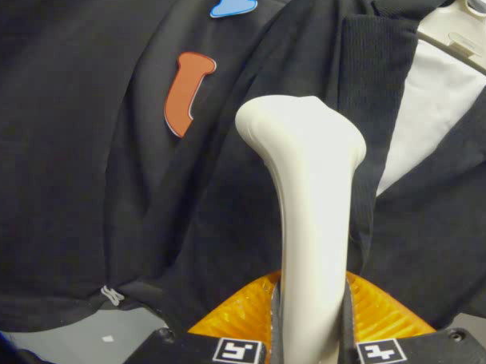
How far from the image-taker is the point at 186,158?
0.269m

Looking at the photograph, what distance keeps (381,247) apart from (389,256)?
1.5 centimetres

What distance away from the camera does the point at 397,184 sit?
187mm

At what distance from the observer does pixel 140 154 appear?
871mm

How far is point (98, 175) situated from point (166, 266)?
69.2 cm

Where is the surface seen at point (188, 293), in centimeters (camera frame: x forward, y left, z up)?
(27.1, 7.3, -14.8)

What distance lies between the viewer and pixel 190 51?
2.481 feet

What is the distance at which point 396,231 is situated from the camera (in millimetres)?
195

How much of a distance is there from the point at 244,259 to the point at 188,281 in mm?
84

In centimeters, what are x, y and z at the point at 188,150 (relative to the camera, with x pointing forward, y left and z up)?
(26.9, 5.9, 3.6)

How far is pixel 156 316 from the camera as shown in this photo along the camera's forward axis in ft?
3.799

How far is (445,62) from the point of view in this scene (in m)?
0.168

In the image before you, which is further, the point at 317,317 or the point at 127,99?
the point at 127,99

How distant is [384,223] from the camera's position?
0.197 meters

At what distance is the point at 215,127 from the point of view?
0.832 ft

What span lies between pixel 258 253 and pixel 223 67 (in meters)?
0.695

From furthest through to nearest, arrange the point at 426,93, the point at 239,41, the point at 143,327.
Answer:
1. the point at 143,327
2. the point at 239,41
3. the point at 426,93

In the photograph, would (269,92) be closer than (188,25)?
Yes

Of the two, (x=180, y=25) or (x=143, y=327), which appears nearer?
(x=180, y=25)

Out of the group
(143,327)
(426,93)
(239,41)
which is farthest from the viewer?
(143,327)

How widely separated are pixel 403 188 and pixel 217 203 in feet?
0.554

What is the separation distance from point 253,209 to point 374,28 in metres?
0.234

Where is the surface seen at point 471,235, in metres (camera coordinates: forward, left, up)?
(0.171, -0.213, -0.065)
